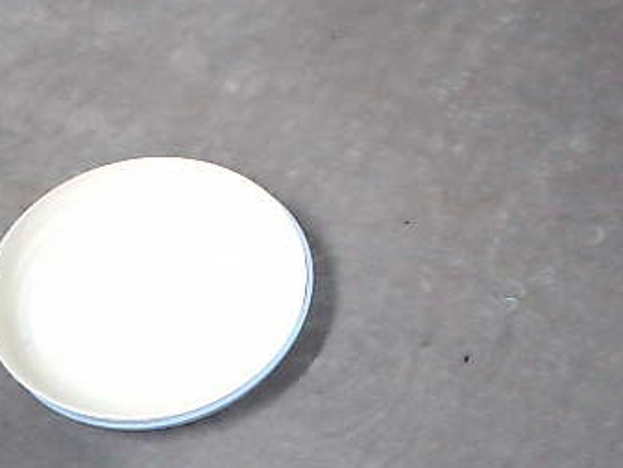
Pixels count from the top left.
how wide the white plate is in inches? Roughly is fine. Don't use digits.
Answer:
eight inches
How much distance separates the camera from the white plate in inches? Roughly is fine. Don't use digits.
Answer:
twenty-one inches
